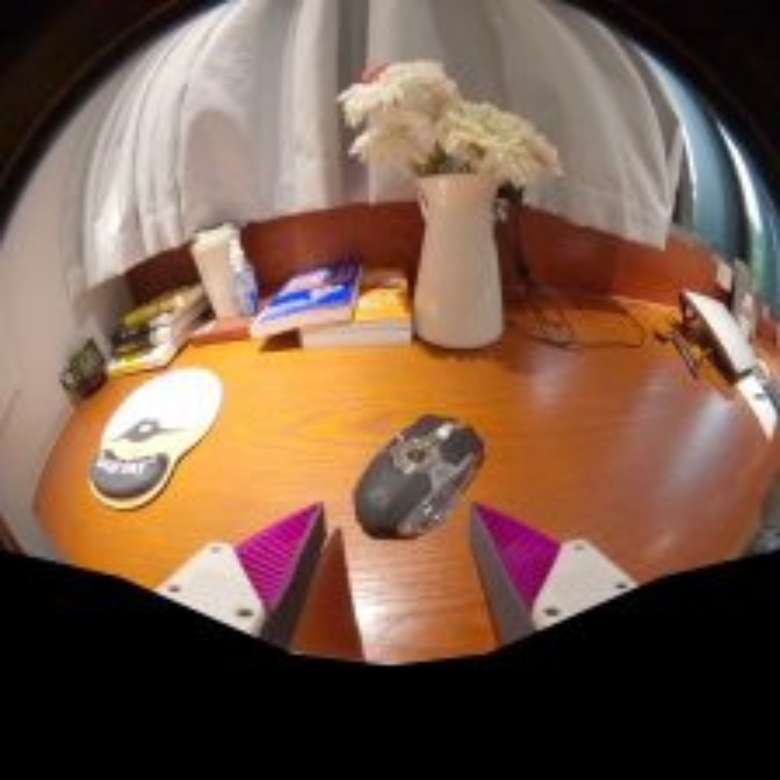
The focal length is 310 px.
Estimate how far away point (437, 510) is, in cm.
20.4
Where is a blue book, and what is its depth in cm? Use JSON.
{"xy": [329, 294], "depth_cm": 40.8}
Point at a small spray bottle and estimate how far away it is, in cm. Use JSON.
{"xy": [245, 287], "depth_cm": 41.9}
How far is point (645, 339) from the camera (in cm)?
39.9
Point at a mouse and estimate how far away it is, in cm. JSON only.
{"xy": [419, 478], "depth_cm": 20.3}
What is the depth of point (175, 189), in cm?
29.1
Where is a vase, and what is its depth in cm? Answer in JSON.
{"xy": [457, 304], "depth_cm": 35.2}
